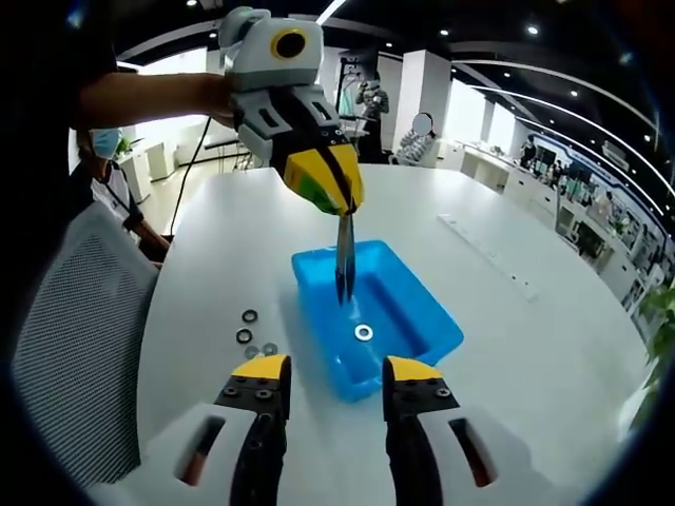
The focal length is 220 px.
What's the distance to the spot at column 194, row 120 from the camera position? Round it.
The range from the camera to the spot at column 194, row 120 is 293 cm.
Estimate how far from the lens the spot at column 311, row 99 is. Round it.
From where the picture was taken, the spot at column 311, row 99 is about 15 cm away.
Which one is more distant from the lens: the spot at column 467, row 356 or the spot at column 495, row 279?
Out of the spot at column 467, row 356 and the spot at column 495, row 279, the one further from the camera is the spot at column 495, row 279.
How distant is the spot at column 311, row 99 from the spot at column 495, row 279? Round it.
As the crow flies, the spot at column 495, row 279 to the spot at column 311, row 99 is 39 cm.
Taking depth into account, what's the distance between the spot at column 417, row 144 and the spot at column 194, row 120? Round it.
Going straight from the spot at column 417, row 144 to the spot at column 194, row 120 covers 391 cm.
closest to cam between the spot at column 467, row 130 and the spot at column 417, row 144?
Of the spot at column 467, row 130 and the spot at column 417, row 144, the lower depth value goes to the spot at column 417, row 144.
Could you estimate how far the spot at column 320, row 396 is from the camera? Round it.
From the viewpoint of this photo, the spot at column 320, row 396 is 17 cm away.
